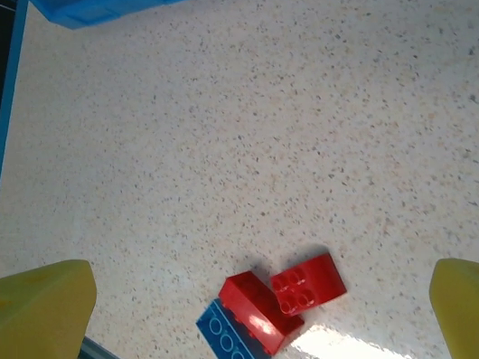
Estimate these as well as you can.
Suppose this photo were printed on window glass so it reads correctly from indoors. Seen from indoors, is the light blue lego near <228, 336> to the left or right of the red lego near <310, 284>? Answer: Left
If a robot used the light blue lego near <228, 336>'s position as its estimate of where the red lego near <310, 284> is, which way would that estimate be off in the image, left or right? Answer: Left
